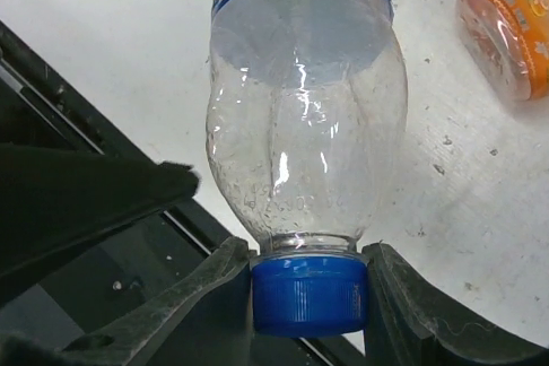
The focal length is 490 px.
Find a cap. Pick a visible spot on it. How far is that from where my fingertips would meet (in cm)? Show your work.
Where the fingertips would meet: at (307, 246), depth ~ 14.9 cm
Cap: at (308, 288), depth ~ 11.6 cm
Ahead = object depth - fingertip depth = 11.6 - 14.9 = -3.3 cm
Right of the fingertips ~ 0.1 cm
Down from the fingertips ~ 0.6 cm
Distance = sqrt(ahead**2 + right**2 + down**2) = sqrt((-3.3)**2 + 0.1**2 + 0.6**2) = 3.4 cm
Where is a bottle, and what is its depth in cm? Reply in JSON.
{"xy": [308, 78], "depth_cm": 12.4}
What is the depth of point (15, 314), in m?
0.477
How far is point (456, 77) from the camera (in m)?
0.404
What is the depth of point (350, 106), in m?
0.125
